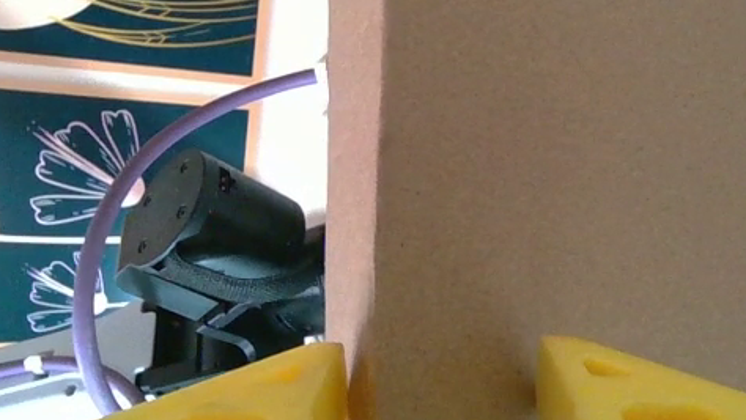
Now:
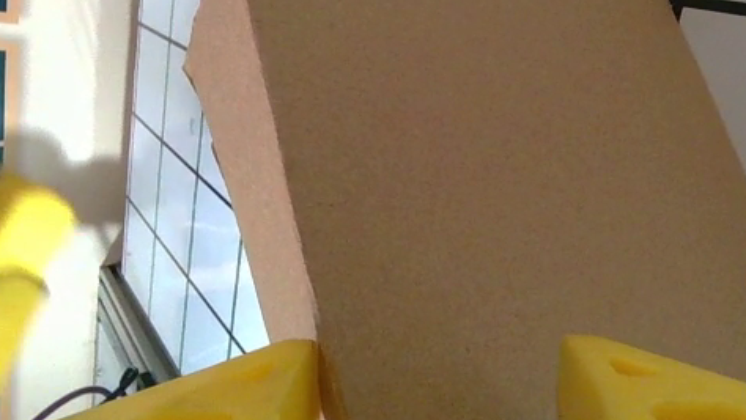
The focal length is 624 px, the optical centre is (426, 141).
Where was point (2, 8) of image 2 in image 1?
[249, 73]
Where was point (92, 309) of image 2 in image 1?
hidden
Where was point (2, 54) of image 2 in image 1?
[246, 112]
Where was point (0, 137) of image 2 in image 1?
hidden
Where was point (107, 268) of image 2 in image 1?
hidden
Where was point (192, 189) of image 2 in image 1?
hidden
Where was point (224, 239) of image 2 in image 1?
hidden
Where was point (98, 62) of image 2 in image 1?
[320, 120]
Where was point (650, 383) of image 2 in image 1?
on the gripper
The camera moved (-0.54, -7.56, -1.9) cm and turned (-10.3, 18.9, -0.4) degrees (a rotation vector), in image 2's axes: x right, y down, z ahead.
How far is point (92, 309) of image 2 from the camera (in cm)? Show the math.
In image 1: hidden, so can't triangulate
Depth by eye ≈ 83.4 cm
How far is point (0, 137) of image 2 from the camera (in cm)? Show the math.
In image 1: hidden, so can't triangulate
Depth by eye ≈ 70.8 cm
